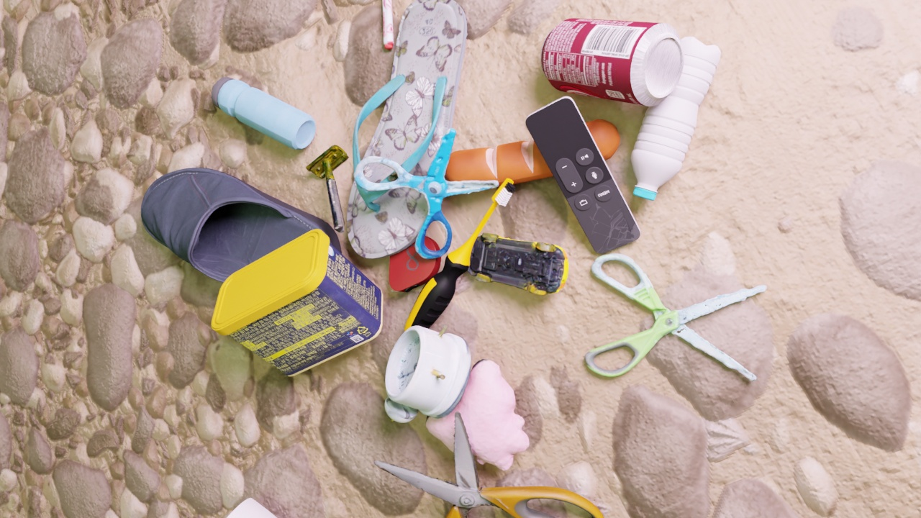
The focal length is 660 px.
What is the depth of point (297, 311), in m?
0.626
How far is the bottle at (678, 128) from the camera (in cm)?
56.8
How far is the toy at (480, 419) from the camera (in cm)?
63.8
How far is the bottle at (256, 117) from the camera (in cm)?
71.5
